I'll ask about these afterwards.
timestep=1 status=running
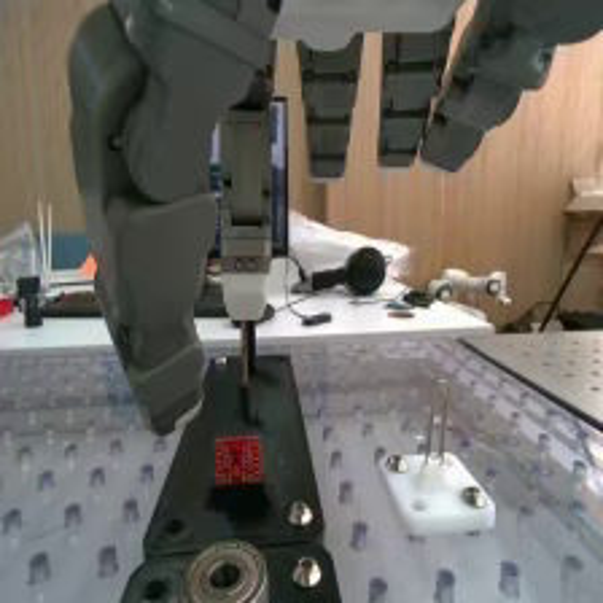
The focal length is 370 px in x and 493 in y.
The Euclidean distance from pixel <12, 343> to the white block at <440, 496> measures 74.8 cm.
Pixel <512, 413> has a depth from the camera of 24.2 cm.
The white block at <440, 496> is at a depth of 15.8 cm.
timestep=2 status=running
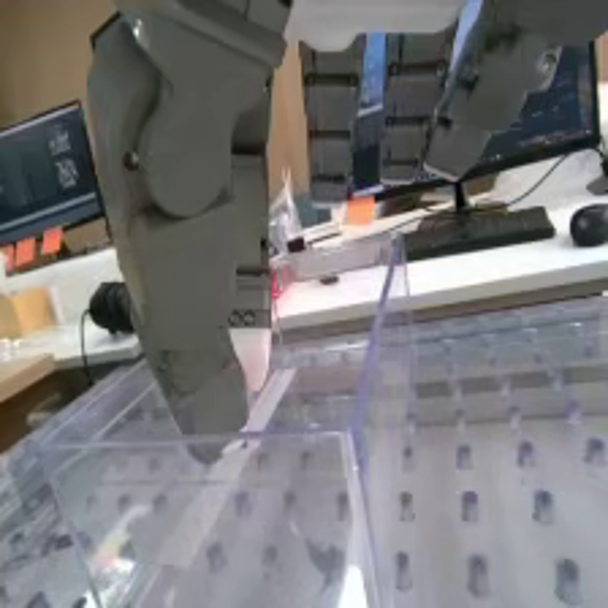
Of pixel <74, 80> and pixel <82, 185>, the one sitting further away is pixel <74, 80>.
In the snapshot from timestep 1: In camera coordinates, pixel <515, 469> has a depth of 18.8 cm.
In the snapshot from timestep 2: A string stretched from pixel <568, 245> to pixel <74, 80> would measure 295.7 cm.
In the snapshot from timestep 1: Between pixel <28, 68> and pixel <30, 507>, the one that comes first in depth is pixel <30, 507>.
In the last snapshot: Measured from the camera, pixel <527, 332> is 23.9 cm away.
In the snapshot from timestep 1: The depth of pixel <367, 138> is 253.9 cm.
